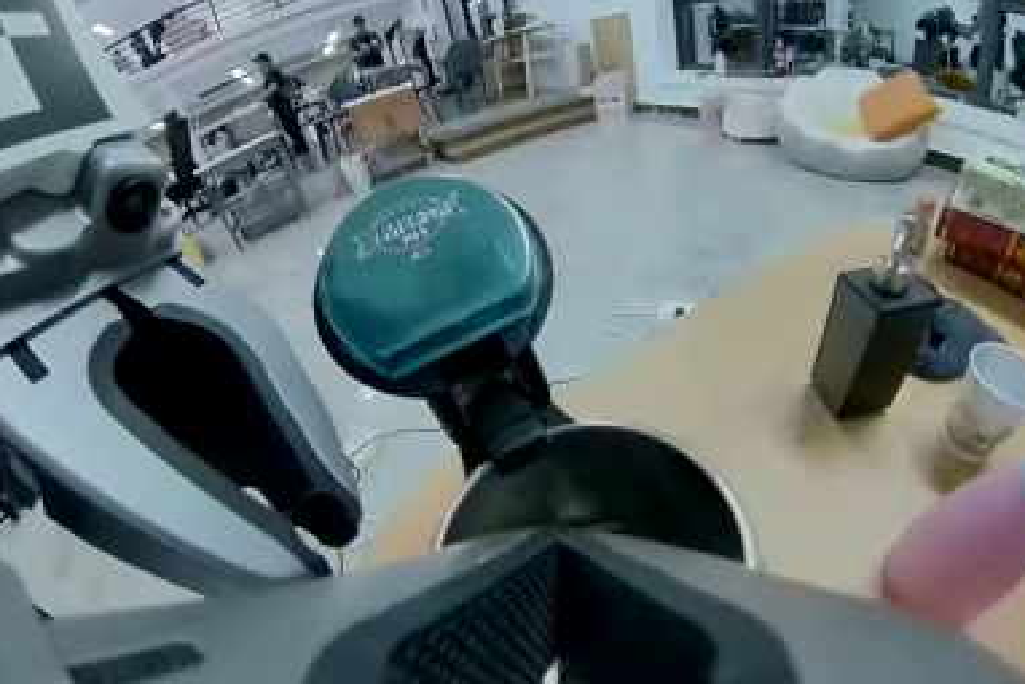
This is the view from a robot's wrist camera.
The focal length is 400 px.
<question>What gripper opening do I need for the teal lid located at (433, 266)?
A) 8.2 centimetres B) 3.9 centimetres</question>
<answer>A</answer>
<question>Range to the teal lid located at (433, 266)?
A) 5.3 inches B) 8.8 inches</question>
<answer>A</answer>
